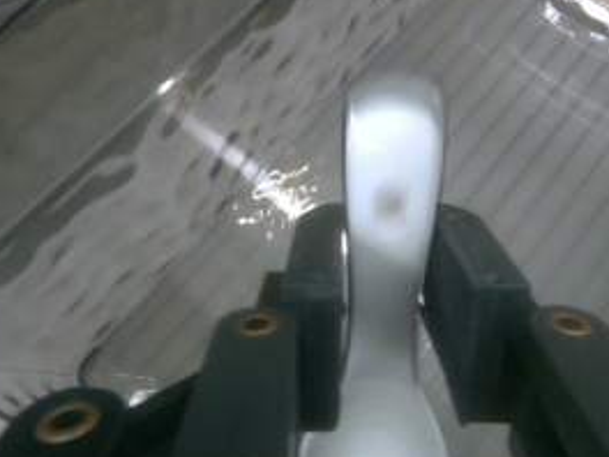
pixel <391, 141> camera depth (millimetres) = 87
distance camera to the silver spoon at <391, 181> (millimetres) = 87
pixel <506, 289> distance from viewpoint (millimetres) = 71
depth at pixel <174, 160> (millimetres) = 150
